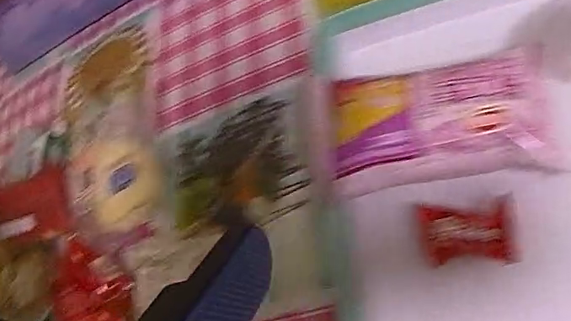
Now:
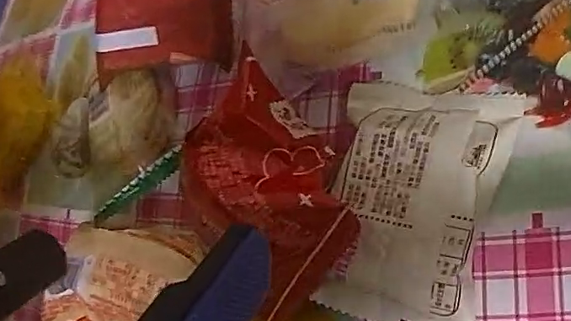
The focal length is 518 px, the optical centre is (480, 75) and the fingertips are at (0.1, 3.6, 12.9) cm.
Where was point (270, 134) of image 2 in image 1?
[90, 282]
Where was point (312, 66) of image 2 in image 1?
[115, 232]
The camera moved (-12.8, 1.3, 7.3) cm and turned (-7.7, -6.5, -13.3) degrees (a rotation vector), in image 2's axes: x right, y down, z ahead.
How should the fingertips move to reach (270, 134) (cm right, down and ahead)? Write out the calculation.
Same point in image 1: (90, 282)
Lens distortion: too large to triangulate
Estimated depth ≈ 15.9 cm
Right of the camera ≈ -6.9 cm
Down from the camera ≈ 1.9 cm
From the fingertips = (right, down, depth) - fingertips = (-6.9, 1.9, 15.9) - (0.1, 3.6, 12.9) = (-7.0, -1.7, 3.0) cm
Between the fingers? no
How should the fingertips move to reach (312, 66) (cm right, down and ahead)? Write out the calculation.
Same point in image 1: (115, 232)
Lens distortion: too large to triangulate
Estimated depth ≈ 17.6 cm
Right of the camera ≈ -5.9 cm
Down from the camera ≈ -0.3 cm
From the fingertips = (right, down, depth) - fingertips = (-5.9, -0.3, 17.6) - (0.1, 3.6, 12.9) = (-6.0, -3.9, 4.7) cm
Between the fingers? no
